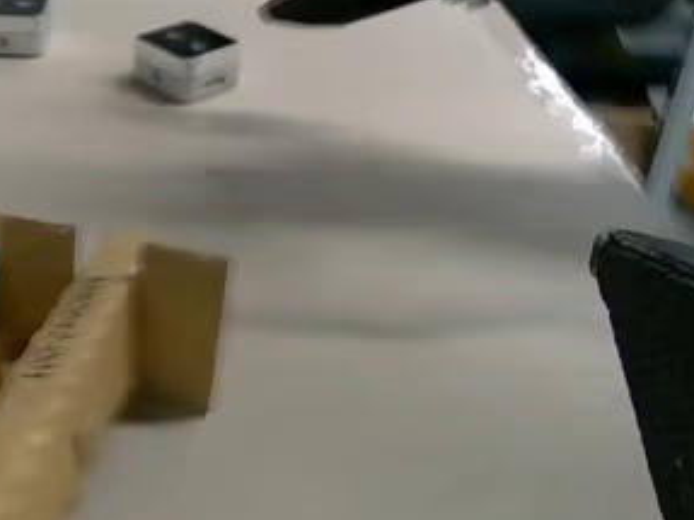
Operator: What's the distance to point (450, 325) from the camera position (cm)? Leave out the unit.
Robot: 32.1
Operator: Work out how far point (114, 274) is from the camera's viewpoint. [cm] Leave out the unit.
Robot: 25.7
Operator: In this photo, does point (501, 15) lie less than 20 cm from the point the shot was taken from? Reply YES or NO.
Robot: NO
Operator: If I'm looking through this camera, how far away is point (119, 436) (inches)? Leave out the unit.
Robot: 10.3
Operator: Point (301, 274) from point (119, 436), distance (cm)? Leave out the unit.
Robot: 9.8
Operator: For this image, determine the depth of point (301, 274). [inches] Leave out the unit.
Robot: 13.2
